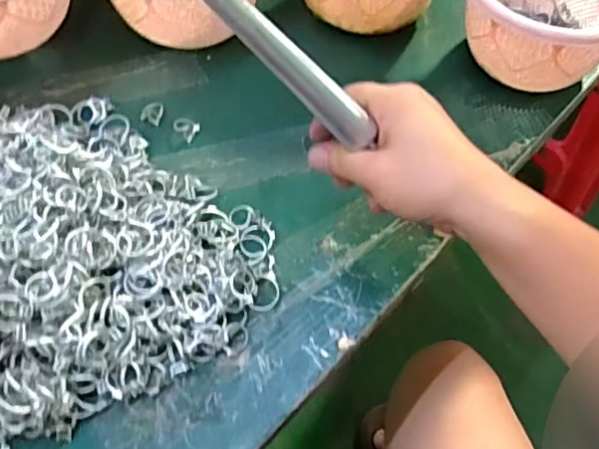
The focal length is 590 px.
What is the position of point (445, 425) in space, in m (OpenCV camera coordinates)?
(0.133, 0.182, 0.518)

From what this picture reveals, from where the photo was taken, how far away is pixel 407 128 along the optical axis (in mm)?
307

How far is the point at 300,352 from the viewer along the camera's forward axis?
1.208 feet

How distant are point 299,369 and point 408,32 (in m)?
0.313

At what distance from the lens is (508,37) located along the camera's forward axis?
16.21 inches

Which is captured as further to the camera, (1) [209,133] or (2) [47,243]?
(1) [209,133]

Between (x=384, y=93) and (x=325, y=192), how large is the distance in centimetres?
11.9

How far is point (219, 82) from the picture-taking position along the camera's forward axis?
48.8 centimetres

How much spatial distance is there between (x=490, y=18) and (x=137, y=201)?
280 mm

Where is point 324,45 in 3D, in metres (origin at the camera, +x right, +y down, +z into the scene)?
(0.023, -0.153, 0.499)

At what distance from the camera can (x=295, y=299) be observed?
15.27 inches

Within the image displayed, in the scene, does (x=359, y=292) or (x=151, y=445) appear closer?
(x=151, y=445)

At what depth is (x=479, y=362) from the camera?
0.587 m

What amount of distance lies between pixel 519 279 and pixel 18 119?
35.9 centimetres

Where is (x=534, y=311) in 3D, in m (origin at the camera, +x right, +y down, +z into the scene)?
(0.134, 0.049, 0.317)

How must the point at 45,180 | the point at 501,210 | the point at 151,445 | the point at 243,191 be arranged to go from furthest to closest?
the point at 243,191 → the point at 45,180 → the point at 151,445 → the point at 501,210

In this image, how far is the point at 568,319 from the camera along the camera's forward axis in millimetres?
315

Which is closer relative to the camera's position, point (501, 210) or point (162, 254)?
point (501, 210)

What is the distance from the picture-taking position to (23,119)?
0.443 metres

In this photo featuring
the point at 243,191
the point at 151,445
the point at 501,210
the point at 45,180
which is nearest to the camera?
the point at 501,210

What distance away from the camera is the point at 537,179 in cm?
115.6

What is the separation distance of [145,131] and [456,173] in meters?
0.261

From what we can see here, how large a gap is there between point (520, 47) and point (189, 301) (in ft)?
0.959
